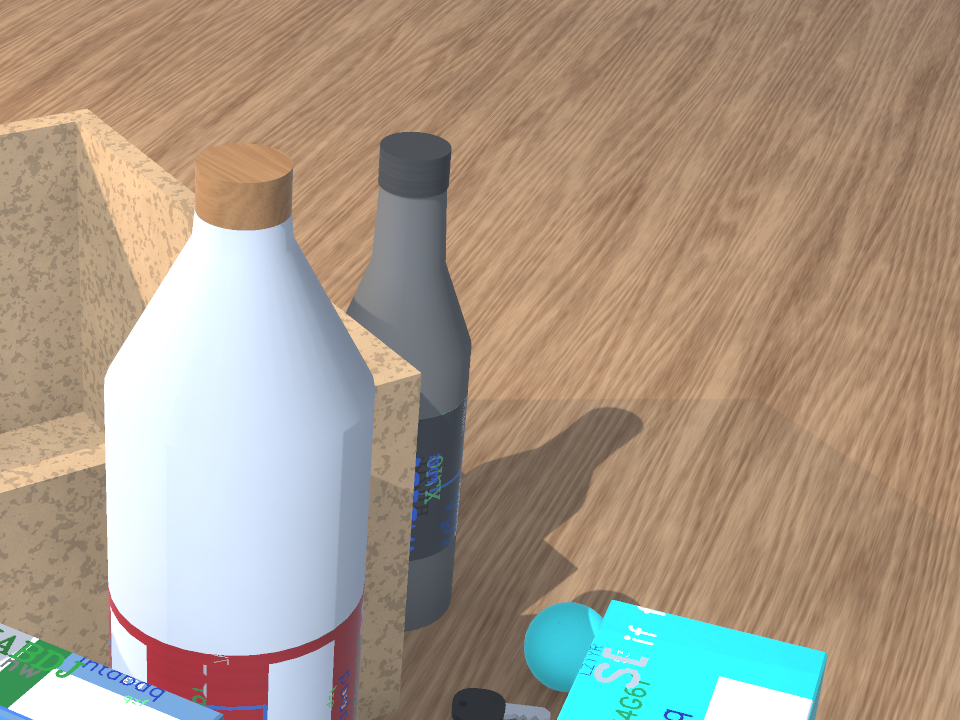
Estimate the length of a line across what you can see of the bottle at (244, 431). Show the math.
Actual size: about 8.5 cm
Endpoints: (105, 431), (372, 431)
Size in pixels = 372 - 105 = 267 px
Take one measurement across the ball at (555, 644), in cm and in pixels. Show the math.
Actual size: about 3.7 cm
Endpoints: (539, 680), (574, 603)
Size in pixels = sqrt((574 - 539)^2 + (680 - 603)^2) = 85 px
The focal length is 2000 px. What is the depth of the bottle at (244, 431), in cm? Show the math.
Depth = focal length * actual size / size in pixels = 2000 * 8.5 / 267 = 63.7 cm
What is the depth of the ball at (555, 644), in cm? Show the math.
Depth = focal length * actual size / size in pixels = 2000 * 3.7 / 85 = 87.1 cm
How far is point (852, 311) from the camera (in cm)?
124.2
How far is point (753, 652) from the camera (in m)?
0.59
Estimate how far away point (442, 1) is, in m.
1.69
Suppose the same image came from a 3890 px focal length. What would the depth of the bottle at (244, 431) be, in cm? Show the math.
Depth = focal length * actual size / size in pixels = 3890 * 8.5 / 267 = 123.8 cm
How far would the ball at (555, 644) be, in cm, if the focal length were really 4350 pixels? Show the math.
Depth = focal length * actual size / size in pixels = 4350 * 3.7 / 85 = 189.4 cm
